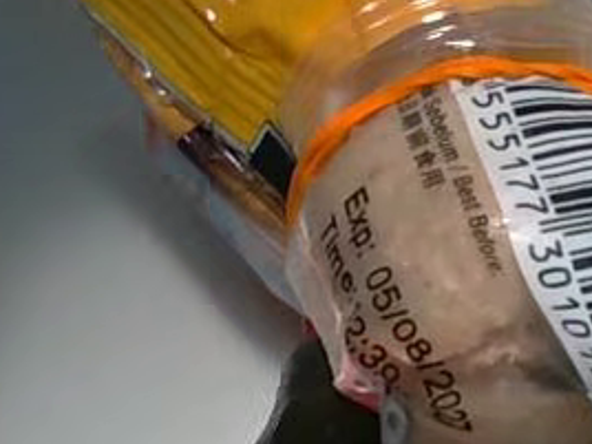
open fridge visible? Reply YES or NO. NO
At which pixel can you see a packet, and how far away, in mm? [464, 259], 63 mm
